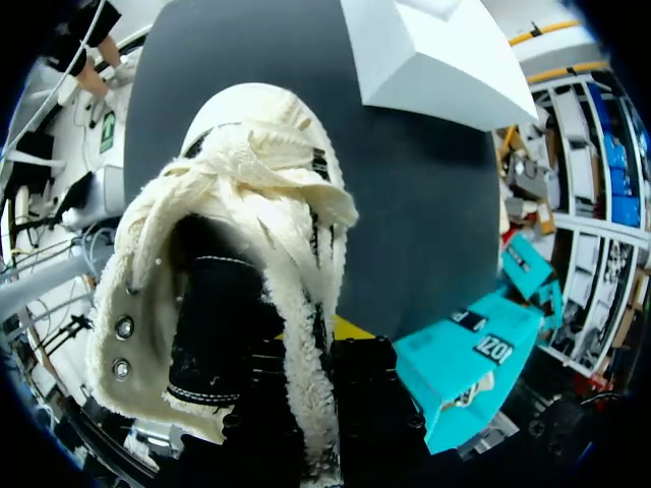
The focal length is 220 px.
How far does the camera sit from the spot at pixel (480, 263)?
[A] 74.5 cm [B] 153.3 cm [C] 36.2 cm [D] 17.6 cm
C
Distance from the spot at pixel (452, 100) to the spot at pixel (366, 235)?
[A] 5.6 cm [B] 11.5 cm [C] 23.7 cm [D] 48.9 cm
C
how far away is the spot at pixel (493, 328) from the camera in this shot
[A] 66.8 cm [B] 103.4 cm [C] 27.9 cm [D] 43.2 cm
C
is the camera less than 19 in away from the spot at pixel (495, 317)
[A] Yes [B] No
A
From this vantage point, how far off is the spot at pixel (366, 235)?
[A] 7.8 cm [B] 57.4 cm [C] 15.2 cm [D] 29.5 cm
D
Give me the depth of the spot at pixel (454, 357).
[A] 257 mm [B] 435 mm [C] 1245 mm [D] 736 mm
A
